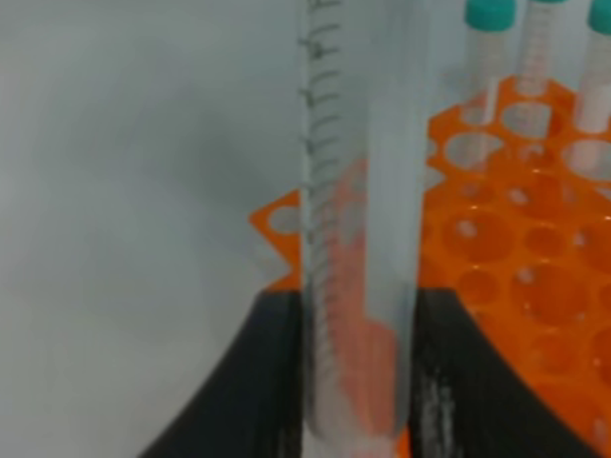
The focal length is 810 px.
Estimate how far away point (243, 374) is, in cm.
9.5
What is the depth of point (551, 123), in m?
0.37
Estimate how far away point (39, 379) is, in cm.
33.3
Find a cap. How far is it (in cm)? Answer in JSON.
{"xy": [490, 11], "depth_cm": 33.3}
